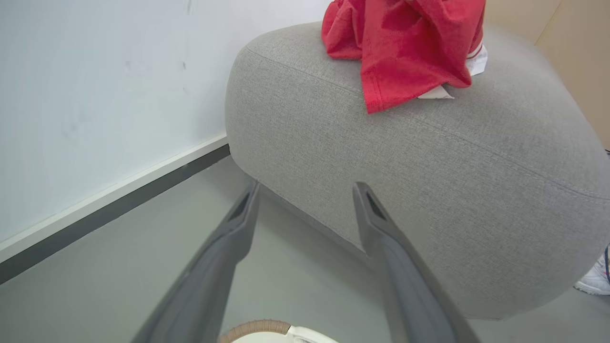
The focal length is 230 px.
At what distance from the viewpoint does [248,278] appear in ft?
1.377

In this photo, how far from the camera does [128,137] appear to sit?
0.407 m

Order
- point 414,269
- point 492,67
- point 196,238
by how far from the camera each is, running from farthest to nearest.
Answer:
point 196,238 > point 492,67 > point 414,269

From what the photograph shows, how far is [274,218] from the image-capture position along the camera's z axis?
1.707 ft

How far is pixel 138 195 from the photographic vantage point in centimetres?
47.0

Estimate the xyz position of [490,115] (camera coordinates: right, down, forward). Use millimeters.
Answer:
(201, -72, 246)

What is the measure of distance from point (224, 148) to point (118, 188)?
0.816ft

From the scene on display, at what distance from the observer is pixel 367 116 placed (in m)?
0.275

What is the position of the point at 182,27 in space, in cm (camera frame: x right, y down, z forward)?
(-21.9, -27.2, 39.4)

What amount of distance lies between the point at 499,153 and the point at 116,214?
629 mm

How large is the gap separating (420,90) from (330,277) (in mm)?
357

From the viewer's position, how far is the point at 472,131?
0.240 m

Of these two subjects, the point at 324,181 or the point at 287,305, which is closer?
the point at 324,181

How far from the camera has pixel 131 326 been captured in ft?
1.100

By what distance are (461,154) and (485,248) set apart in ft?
0.361

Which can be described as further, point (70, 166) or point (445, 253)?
point (70, 166)

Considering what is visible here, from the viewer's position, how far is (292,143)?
33.8 centimetres

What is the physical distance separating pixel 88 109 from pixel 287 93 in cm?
31.2

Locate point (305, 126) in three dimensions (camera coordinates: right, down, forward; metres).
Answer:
(-0.001, -0.074, 0.316)

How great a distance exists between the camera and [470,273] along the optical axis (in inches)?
10.70

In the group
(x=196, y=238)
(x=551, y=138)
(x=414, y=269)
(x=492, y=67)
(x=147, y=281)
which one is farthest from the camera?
(x=196, y=238)

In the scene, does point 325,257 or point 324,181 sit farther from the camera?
point 325,257

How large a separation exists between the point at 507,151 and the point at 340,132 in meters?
0.178
